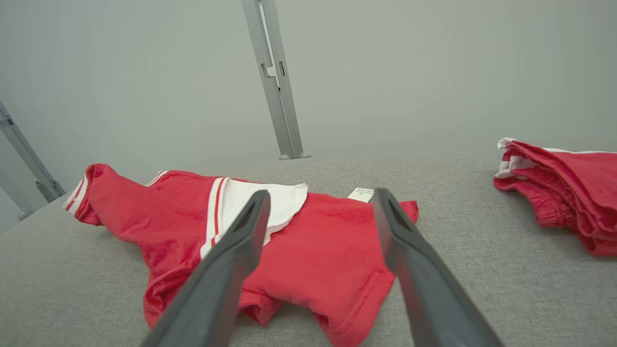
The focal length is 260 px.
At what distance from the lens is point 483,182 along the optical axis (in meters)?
0.305

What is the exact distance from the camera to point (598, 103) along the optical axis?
22.90 inches

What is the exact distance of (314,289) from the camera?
185mm

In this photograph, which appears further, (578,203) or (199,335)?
(578,203)

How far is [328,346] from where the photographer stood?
17.9 cm

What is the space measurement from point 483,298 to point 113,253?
381mm

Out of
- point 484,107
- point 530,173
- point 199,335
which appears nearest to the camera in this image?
point 199,335

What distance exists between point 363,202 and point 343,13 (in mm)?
502

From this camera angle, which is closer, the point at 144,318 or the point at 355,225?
the point at 144,318

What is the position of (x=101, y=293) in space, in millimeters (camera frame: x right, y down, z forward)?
(-209, 121, 255)

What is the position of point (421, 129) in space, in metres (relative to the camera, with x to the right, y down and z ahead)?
(0.302, -0.119, 0.691)

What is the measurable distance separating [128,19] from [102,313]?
0.756 metres

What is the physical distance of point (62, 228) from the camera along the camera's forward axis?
0.381 metres

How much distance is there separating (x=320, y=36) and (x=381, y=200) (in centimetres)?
62.8

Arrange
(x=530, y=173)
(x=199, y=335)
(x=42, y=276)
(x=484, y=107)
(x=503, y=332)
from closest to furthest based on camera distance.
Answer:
1. (x=199, y=335)
2. (x=503, y=332)
3. (x=530, y=173)
4. (x=42, y=276)
5. (x=484, y=107)

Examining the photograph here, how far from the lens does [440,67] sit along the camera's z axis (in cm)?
61.1

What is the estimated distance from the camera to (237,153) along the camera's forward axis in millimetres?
826

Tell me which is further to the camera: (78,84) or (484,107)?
(78,84)

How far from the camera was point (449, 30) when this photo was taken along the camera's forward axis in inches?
22.51

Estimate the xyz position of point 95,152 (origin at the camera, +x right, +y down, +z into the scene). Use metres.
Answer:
(-0.765, -0.075, 0.922)

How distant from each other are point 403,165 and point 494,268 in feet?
0.632

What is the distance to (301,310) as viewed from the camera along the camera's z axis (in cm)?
20.3

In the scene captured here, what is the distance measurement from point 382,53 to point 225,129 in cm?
48.6
